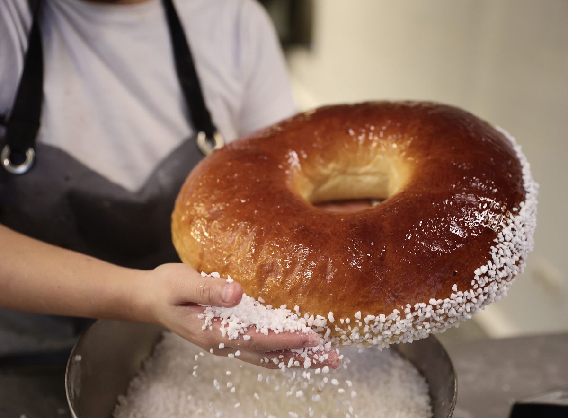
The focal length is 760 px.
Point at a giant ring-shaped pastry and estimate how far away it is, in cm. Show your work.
Location: (374, 247)
Edges: (175, 218), (536, 213)
Size in pixels = √((536 - 175)² + (218 - 213)²) = 361 px
Physical size ≈ 30.0 cm
Depth = focal length × physical size / size in pixels = 760 × 30.0 / 361 = 63.2 cm
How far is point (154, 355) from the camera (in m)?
0.745
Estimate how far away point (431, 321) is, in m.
0.606
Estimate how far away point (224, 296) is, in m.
0.547
